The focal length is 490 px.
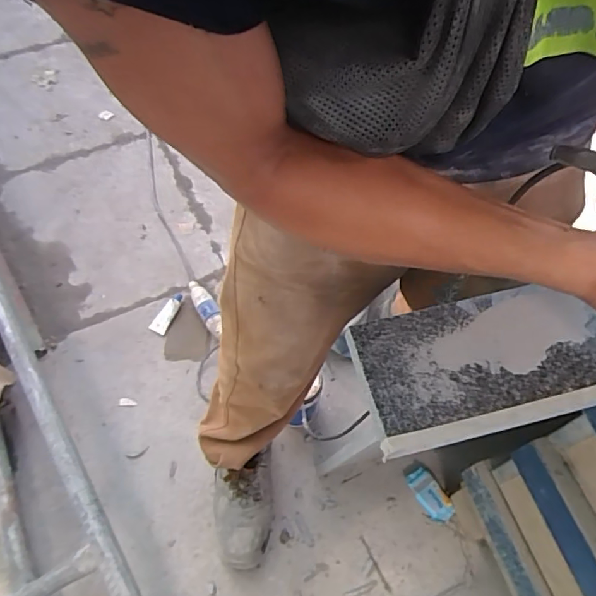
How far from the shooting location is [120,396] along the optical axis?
111.3cm

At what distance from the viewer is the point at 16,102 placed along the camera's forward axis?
146.1 centimetres

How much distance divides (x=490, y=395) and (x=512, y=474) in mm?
524

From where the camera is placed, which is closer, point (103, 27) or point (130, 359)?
point (103, 27)

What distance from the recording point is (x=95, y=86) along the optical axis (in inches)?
62.76

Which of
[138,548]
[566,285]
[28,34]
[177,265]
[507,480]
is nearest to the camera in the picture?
[566,285]

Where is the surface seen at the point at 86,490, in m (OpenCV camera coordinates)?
(-0.375, 0.342, 0.873)

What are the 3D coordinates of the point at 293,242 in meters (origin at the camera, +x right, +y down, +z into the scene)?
(-0.004, -0.056, 0.502)

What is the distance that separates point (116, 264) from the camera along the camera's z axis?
1.29m

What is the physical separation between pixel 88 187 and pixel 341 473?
1.01 meters

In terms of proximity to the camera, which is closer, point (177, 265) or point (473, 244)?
point (473, 244)

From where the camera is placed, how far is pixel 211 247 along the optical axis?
1311mm

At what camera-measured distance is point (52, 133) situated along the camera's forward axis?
1.43 metres

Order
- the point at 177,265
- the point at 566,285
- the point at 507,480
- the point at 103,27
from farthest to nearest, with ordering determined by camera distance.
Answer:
the point at 177,265, the point at 507,480, the point at 566,285, the point at 103,27

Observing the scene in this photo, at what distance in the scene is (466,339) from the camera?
1.226 feet

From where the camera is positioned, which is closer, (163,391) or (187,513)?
(187,513)

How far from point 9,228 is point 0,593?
2.755 ft

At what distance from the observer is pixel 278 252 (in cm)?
51.7

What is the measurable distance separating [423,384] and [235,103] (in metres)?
0.23

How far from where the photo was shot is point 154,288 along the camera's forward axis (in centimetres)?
125.6

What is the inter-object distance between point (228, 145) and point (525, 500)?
2.476 ft

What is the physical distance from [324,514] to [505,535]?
14.02 inches

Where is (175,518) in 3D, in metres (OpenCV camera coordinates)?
(-0.246, 0.443, 0.990)
